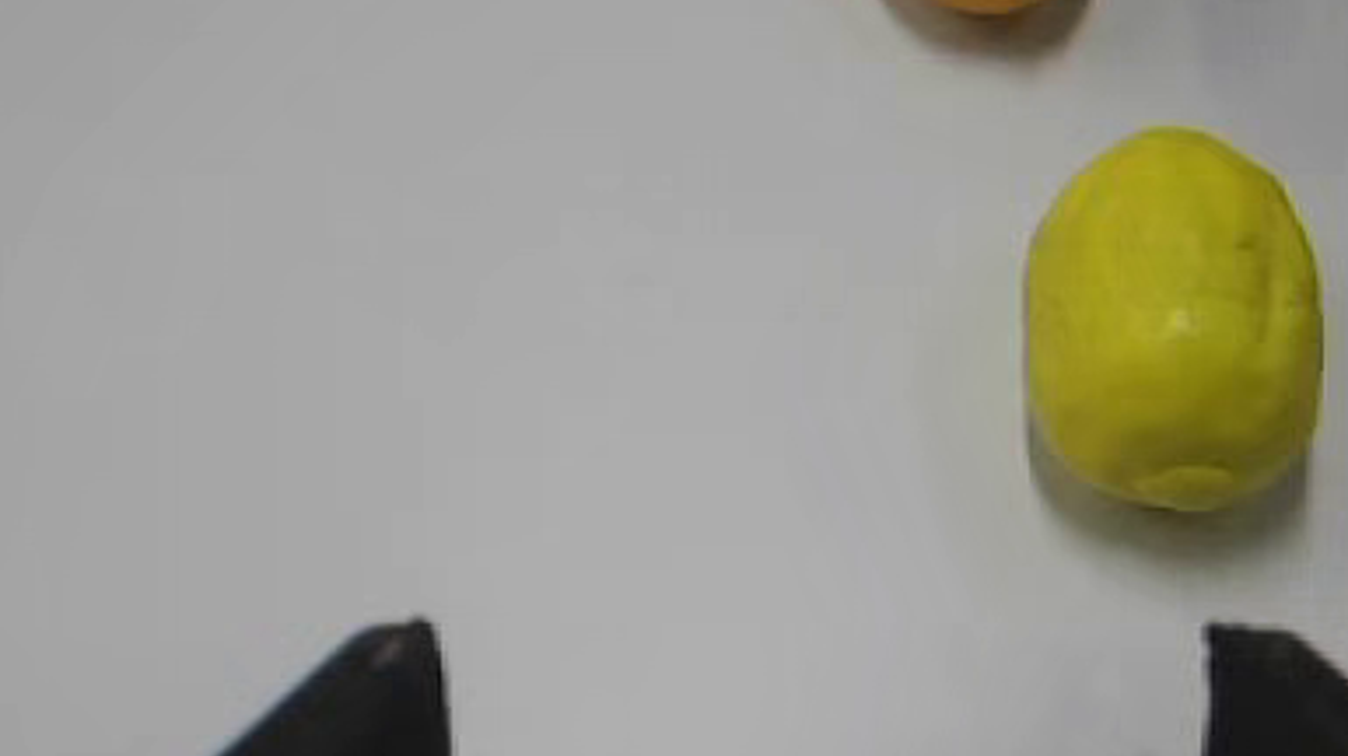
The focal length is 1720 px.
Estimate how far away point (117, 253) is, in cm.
41.8
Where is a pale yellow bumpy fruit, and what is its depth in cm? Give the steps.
Location: (1171, 271)
Endpoints: (1174, 131), (1174, 509)
Apparent size = 509 - 131 = 378 px
Physical size: about 7.3 cm
Distance from the camera = focal length * physical size / apparent size = 1720 * 7.3 / 378 = 33.2 cm
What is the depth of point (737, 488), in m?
0.366
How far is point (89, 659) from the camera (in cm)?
35.1
